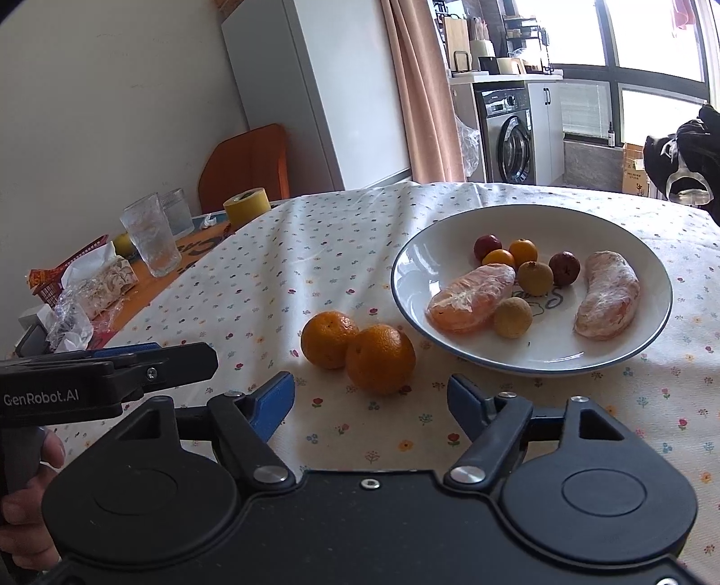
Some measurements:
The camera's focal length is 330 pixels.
What is the depth value of the tabletop near [315, 252] (centimeters)? Tell me briefly. Answer: 39.1 centimeters or so.
What is the depth value of the white plate near [648, 333] (centimeters)? Tell me briefly. Answer: 14.2 centimeters or so.
What is the depth value of the spot at [295, 120] (centimeters)? Tell me briefly. Answer: 101.2 centimeters or so.
What is the depth value of the spot at [292, 448] (centimeters)? Tell me briefly. Answer: 18.0 centimeters or so.
What is the depth value of the spot at [353, 57] (centimeters)? Tell me briefly. Answer: 90.1 centimeters or so.
What is the depth value of the spot at [150, 363] (centimeters)? Tell me briefly. Answer: 11.5 centimeters or so.
Is it the case that the spot at [363, 133] lies farther from the camera than the spot at [614, 80]? Answer: no
Depth to the spot at [171, 82], please. [centimeters] Tell me briefly. Answer: Maybe 96.5 centimeters.
